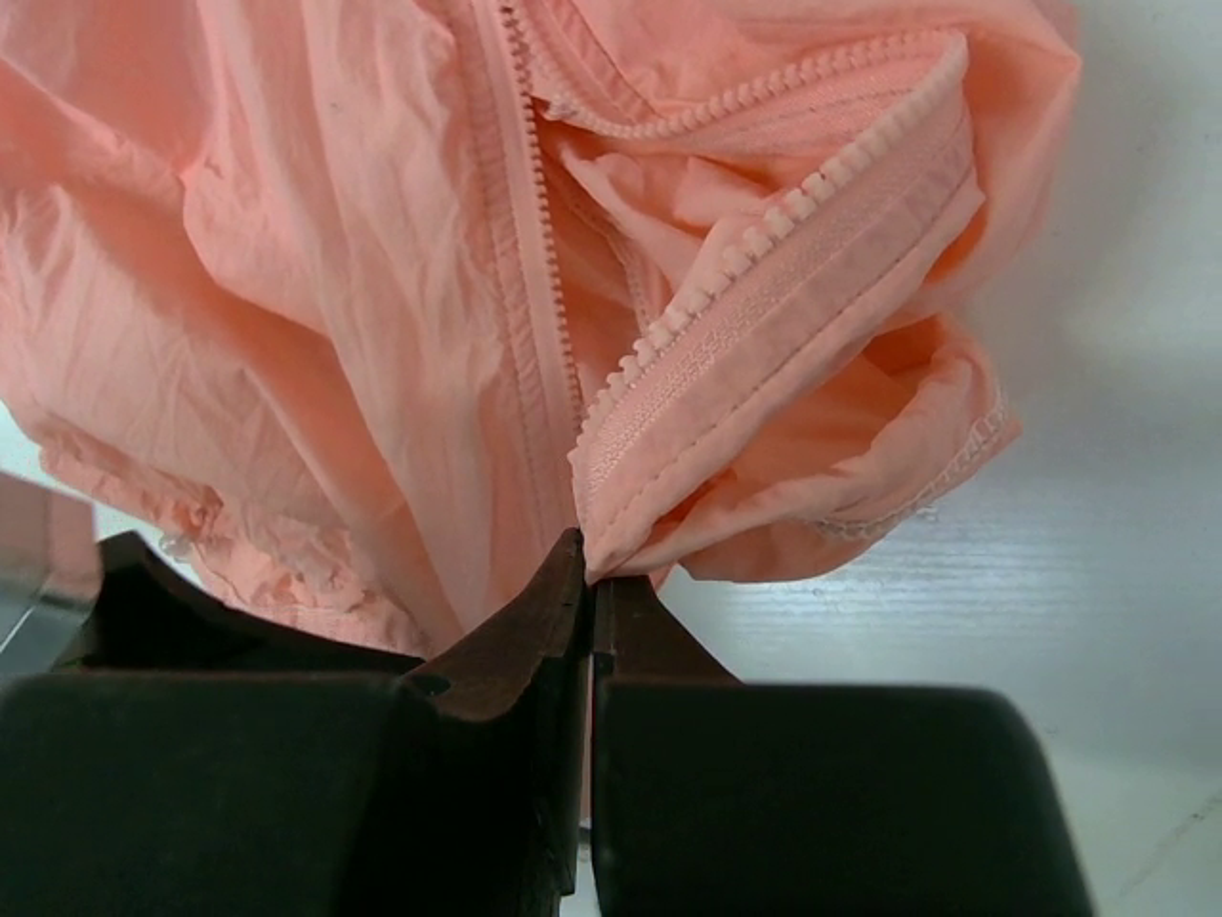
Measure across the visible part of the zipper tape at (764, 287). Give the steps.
Actual span ~ 9.6 cm
Opposite edges: (574, 487), (969, 116)
Apparent span = sqrt((969 - 574)**2 + (487 - 116)**2) = 542 px
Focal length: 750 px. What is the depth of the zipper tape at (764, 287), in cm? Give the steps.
Distance from the camera = focal length * actual span / apparent span = 750 * 9.6 / 542 = 13.3 cm
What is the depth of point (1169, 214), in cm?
14.8
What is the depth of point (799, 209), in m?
0.120
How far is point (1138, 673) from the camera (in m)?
0.171
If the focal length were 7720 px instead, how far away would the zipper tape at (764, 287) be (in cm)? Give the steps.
Distance from the camera = focal length * actual span / apparent span = 7720 * 9.6 / 542 = 136.7 cm
